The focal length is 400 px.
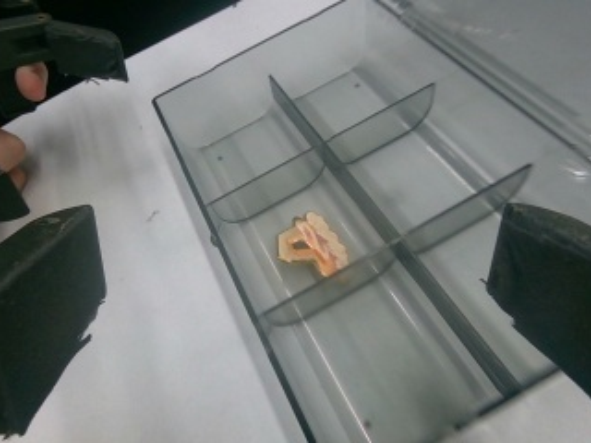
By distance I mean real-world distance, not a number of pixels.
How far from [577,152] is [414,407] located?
4.05 inches

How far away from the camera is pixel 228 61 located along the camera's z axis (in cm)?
20.1

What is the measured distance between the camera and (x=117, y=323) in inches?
7.38

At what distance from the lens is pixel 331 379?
0.517ft

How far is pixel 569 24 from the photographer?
8.99 inches

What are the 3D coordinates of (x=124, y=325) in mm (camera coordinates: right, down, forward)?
(-82, 50, 186)

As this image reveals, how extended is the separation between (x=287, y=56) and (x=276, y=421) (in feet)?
0.579

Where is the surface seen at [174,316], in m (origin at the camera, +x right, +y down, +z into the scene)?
(-0.057, 0.044, 0.184)

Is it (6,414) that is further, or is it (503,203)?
(503,203)

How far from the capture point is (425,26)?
18.4 centimetres

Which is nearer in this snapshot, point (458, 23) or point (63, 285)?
point (63, 285)

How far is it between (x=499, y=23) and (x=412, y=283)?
0.174 metres

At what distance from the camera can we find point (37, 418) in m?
0.171

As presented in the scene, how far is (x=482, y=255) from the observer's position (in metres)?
0.171

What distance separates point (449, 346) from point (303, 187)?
0.319 ft

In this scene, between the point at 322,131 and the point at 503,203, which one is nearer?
the point at 503,203

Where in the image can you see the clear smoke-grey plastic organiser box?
[192,176]

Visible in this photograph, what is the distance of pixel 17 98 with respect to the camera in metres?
0.205
